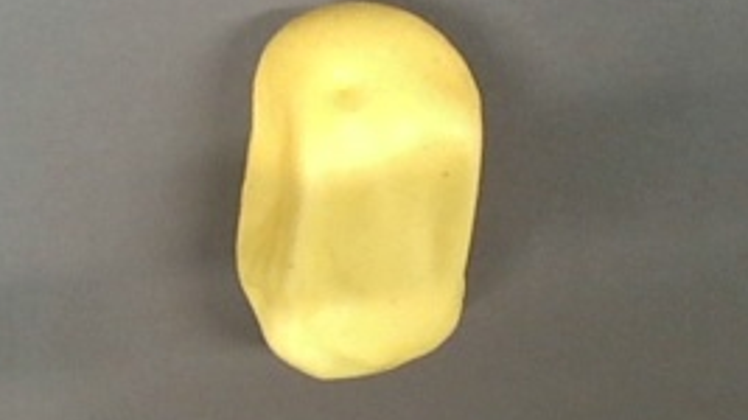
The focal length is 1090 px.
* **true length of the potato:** 90 millimeters
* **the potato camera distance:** 247 millimeters
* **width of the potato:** 58 millimeters
